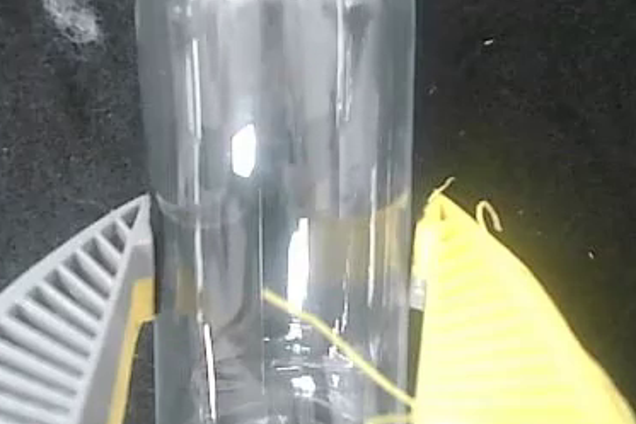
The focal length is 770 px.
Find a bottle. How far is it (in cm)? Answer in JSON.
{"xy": [277, 7], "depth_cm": 10.6}
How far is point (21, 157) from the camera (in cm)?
15.0
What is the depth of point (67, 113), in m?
0.149
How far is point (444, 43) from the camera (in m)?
0.144
